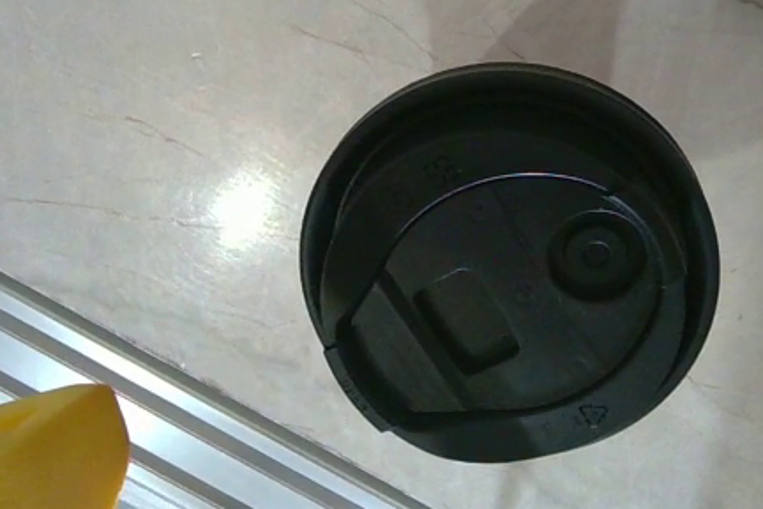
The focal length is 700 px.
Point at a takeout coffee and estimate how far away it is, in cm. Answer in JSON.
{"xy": [509, 262], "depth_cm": 13.1}
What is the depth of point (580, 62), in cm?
24.1
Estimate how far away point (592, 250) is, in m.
0.13
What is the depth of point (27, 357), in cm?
30.2
